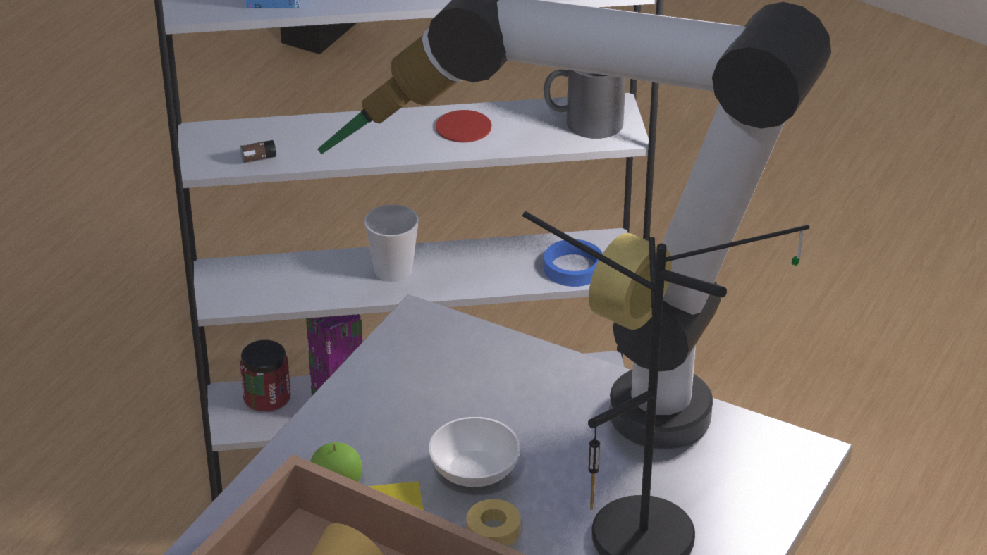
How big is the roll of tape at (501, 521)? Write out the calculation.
Actual span ≈ 6.9 cm
Endpoints: (470, 508), (520, 529)
Span in pixels = √((520 − 470)² + (529 − 508)²) = 54 px
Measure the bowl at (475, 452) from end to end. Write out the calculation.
Actual span ≈ 11.3 cm
Endpoints: (429, 452), (519, 452)
Span in pixels = 519 − 429 = 90 px
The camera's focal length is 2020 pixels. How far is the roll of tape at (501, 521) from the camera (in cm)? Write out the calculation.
Depth = focal length × actual span ÷ span in pixels = 2020 × 6.9 ÷ 54 = 258.1 cm
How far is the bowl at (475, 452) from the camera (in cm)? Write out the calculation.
Depth = focal length × actual span ÷ span in pixels = 2020 × 11.3 ÷ 90 = 253.6 cm
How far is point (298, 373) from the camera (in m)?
3.904
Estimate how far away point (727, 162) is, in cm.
231.0
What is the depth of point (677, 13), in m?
4.999
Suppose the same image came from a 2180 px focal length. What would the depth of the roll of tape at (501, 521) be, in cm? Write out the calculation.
Depth = focal length × actual span ÷ span in pixels = 2180 × 6.9 ÷ 54 = 278.6 cm
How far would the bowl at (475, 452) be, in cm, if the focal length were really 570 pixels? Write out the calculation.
Depth = focal length × actual span ÷ span in pixels = 570 × 11.3 ÷ 90 = 71.6 cm
